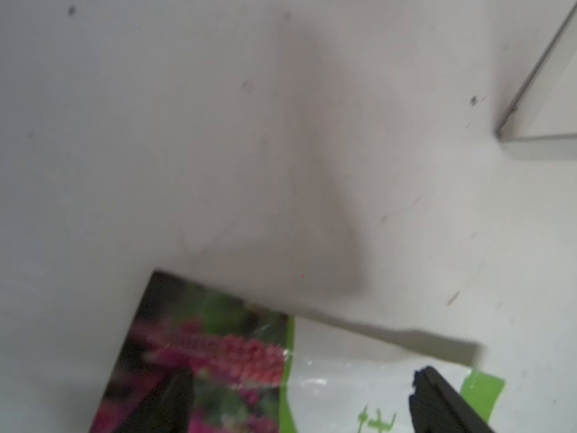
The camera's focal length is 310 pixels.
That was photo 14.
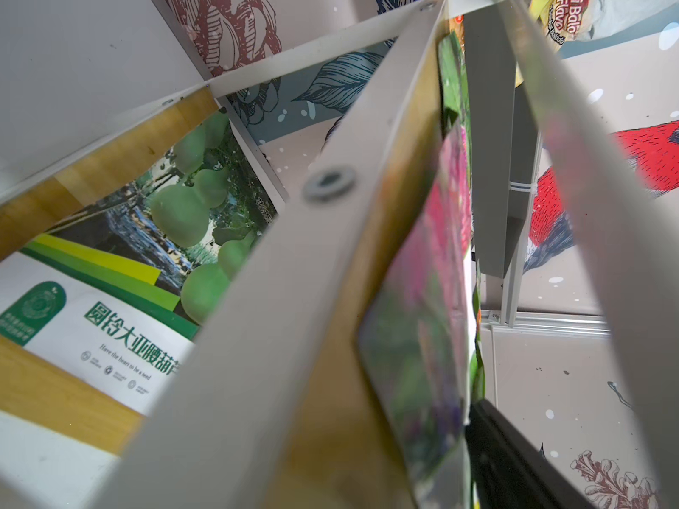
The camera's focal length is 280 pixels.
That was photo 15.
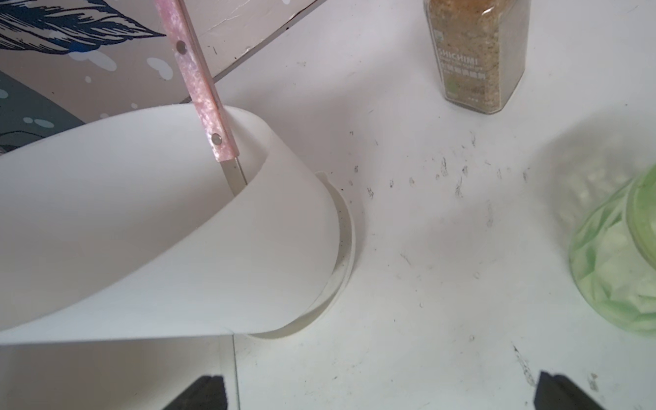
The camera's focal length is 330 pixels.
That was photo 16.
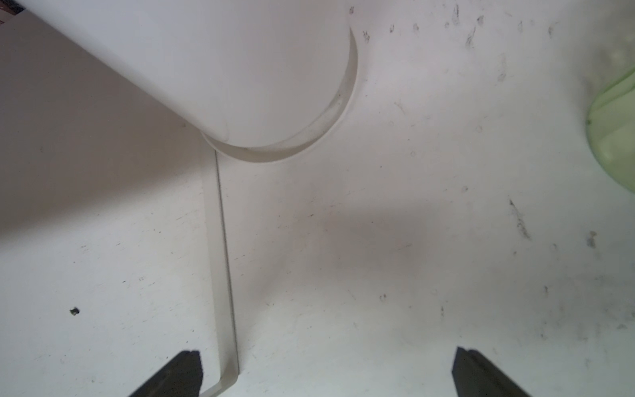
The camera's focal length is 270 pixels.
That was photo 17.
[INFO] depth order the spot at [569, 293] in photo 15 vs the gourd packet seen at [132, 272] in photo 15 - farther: The spot at [569, 293] in photo 15
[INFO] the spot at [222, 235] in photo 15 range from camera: 227 mm
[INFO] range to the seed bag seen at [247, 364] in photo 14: 100 mm
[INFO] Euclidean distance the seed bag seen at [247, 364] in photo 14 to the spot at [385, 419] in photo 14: 63 mm
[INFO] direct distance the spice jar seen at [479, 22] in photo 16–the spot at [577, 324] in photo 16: 167 mm
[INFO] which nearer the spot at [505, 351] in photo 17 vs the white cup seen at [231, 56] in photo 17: The white cup seen at [231, 56] in photo 17
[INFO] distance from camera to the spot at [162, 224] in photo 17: 201 mm
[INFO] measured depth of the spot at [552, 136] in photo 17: 149 mm
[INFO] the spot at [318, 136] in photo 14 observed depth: 97 mm
